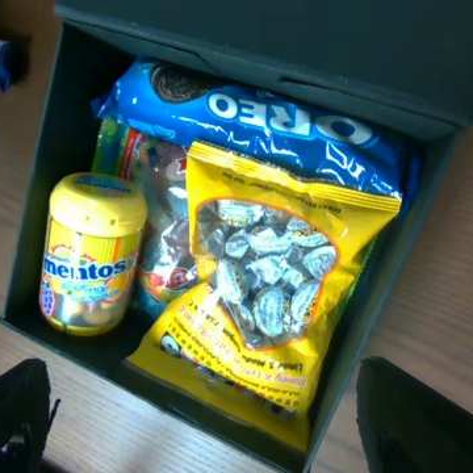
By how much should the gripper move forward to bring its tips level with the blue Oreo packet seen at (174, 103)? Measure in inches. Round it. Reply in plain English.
The forward distance from the fingertips along the gripper's axis to the blue Oreo packet seen at (174, 103) is 7 inches.
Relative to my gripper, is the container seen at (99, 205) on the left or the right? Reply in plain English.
For alignment with the container seen at (99, 205), the direction of travel is left.
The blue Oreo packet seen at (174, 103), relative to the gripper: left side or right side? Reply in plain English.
The lateral correction needed for the blue Oreo packet seen at (174, 103) is to the left.
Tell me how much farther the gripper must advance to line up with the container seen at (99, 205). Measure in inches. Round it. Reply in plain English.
Along where the gripper points, the separation between its tips and the container seen at (99, 205) is 6 inches.
